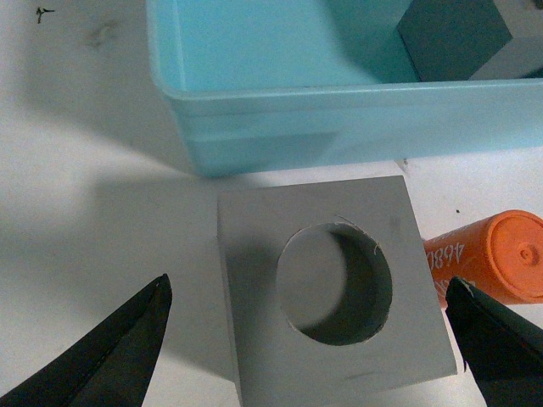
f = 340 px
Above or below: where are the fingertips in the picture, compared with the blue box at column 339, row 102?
below

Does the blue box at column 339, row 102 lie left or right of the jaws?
right

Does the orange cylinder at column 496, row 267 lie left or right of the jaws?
right

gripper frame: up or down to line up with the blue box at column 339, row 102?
up

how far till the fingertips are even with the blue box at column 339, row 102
approximately 74 mm

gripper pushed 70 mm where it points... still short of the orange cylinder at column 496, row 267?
no

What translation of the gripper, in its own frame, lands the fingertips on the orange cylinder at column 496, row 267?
96 mm to the right, 33 mm down, 44 mm forward

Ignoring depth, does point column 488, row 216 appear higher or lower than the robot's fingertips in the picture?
higher

